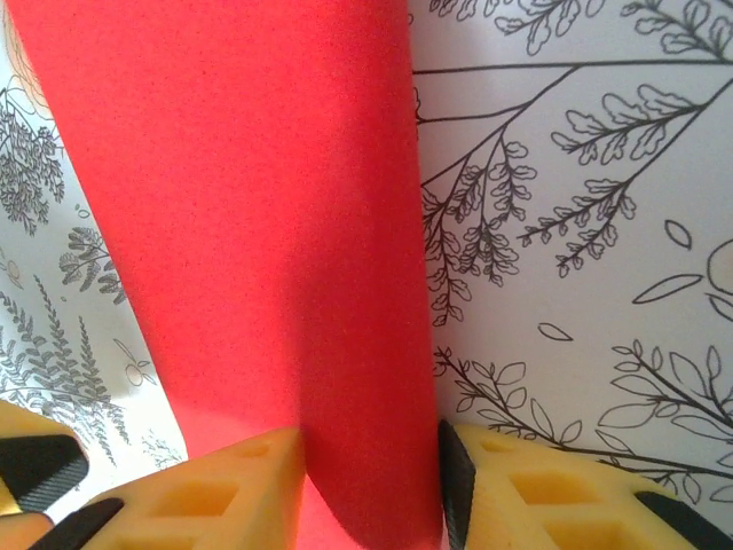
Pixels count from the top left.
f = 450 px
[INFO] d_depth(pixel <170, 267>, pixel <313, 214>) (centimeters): 3
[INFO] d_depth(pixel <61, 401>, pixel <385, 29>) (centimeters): 11
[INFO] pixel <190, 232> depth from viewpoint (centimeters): 10
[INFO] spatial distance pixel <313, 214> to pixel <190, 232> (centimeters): 4
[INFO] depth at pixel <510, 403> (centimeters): 8
